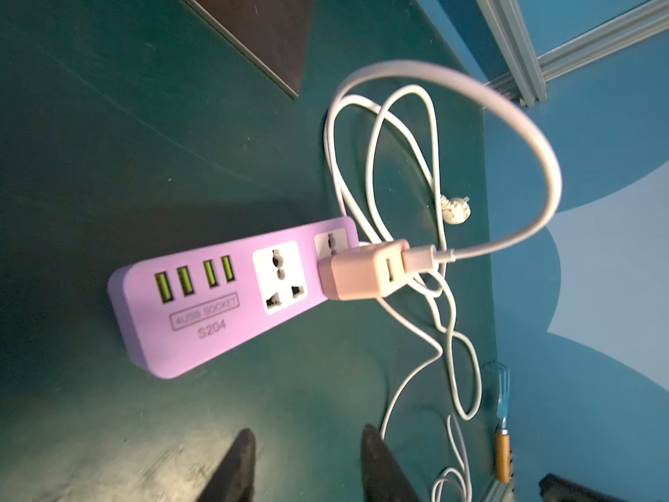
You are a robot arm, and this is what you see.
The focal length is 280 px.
> what is distance of the power strip @ <223, 300> to the camera
A. 0.28 m
B. 0.13 m
C. 0.19 m
D. 0.41 m
B.
> How far do you reckon the spot at pixel <612, 412> is from the spot at pixel <397, 211>?
A. 0.90 m
B. 0.32 m
C. 0.53 m
D. 0.19 m
C.
> Depth check: which is nearer the camera, the spot at pixel <397, 211> or the spot at pixel <612, 412>?
A. the spot at pixel <397, 211>
B. the spot at pixel <612, 412>
A.
> Which lies at the greater depth: the spot at pixel <394, 281> or the spot at pixel <504, 451>?
A. the spot at pixel <504, 451>
B. the spot at pixel <394, 281>
A.
> depth of the spot at pixel <177, 477>
A. 0.13 m
B. 0.25 m
A.
> Measured from the camera, is the spot at pixel <313, 32> farther than the spot at pixel <190, 419>?
A. Yes
B. No
A.
> Distance from the spot at pixel <504, 451> to the power strip @ <223, 300>?
A. 0.59 m
B. 0.18 m
C. 0.27 m
D. 0.40 m
A.
